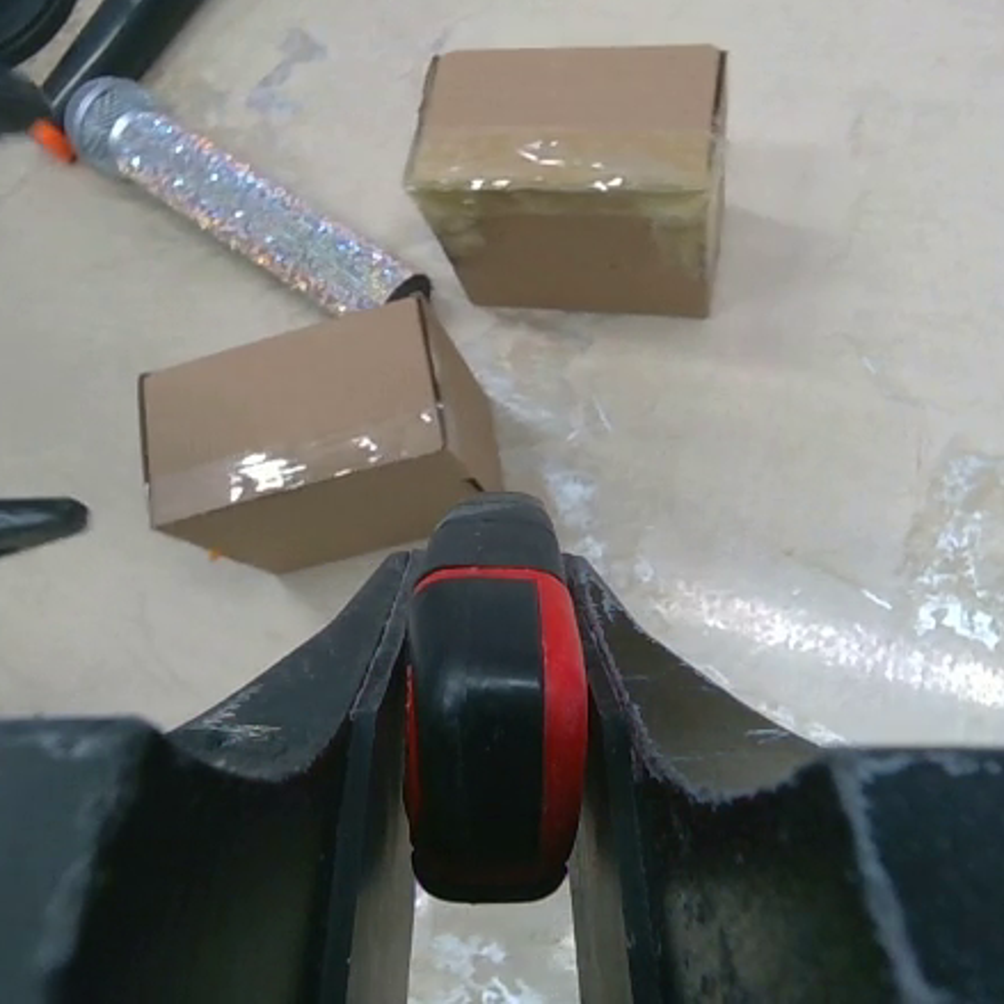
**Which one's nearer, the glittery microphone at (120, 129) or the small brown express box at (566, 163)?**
The small brown express box.

